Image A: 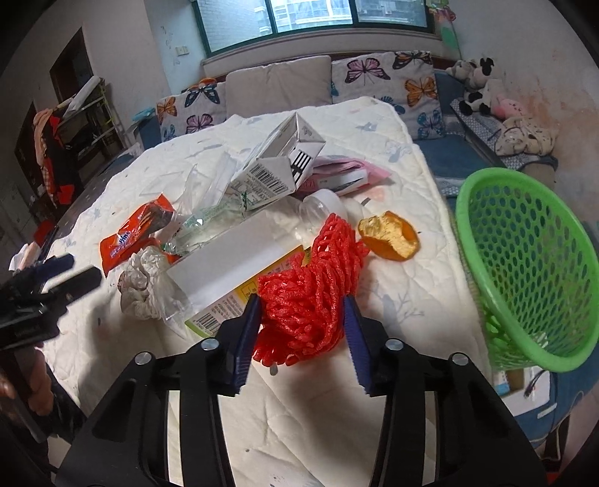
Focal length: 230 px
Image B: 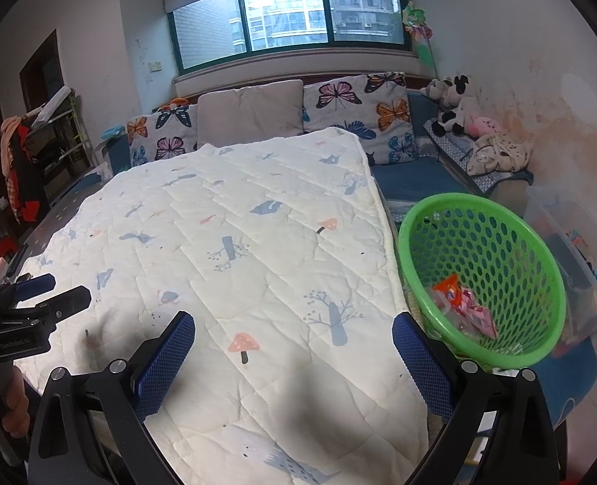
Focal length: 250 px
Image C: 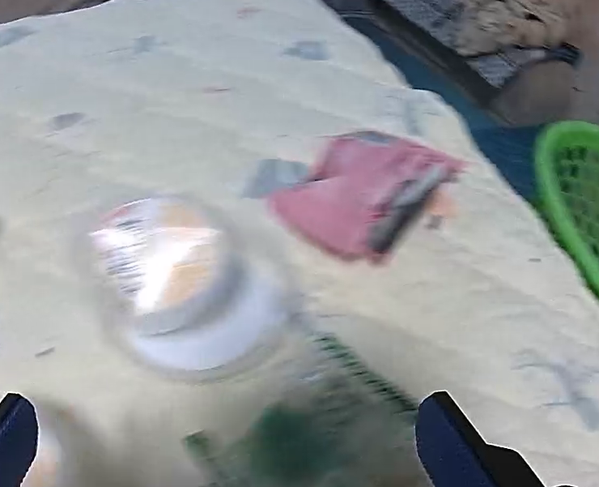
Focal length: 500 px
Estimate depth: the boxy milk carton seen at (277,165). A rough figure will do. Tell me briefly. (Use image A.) Close to 17 cm.
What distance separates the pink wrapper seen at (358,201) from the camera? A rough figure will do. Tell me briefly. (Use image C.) 24 cm.
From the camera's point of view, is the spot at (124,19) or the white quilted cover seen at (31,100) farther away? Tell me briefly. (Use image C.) The spot at (124,19) is more distant.
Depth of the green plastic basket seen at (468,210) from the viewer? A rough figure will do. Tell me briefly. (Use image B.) 32 cm, roughly.
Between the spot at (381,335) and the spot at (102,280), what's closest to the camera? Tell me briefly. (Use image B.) Closer: the spot at (381,335)
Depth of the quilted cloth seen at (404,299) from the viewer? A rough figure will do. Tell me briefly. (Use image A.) Somewhere near 15 cm.
